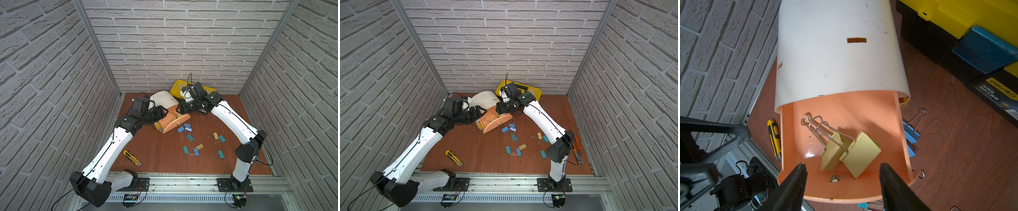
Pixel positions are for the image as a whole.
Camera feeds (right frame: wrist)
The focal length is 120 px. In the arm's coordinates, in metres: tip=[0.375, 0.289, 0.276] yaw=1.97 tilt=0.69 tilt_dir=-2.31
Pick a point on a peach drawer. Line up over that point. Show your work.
Peach drawer: at (844, 113)
Where the gripper would land: (861, 152)
Error right in the picture ≈ -0.028 m
Error up in the picture ≈ 0.051 m
Picture right, in the arm's axes = (cos(yaw), sin(yaw)) = (cos(1.97), sin(1.97)) = (-0.389, 0.921)
Picture up, in the arm's axes = (-sin(yaw), cos(yaw)) = (-0.921, -0.389)
Move = error right × picture right + error up × picture up = -0.028 × (-0.389, 0.921) + 0.051 × (-0.921, -0.389) = (-0.036, -0.046) m
Target = tip + move = (0.375, 0.289) + (-0.036, -0.046) = (0.339, 0.243) m
Length of the move = √((-0.036)² + (-0.046)²) = 0.058 m
Already lined up (within 0.02 m)? 0.058 ≥ 0.02, so no
